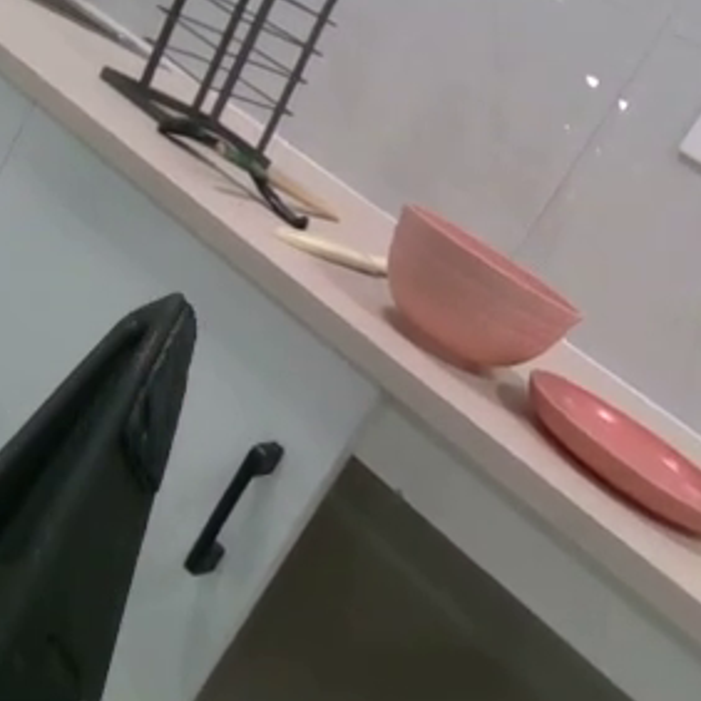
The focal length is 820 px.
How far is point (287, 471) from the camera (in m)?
0.51
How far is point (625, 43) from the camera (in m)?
1.03
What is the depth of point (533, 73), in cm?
108.8
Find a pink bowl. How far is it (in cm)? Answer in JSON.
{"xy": [473, 302], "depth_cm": 50.1}
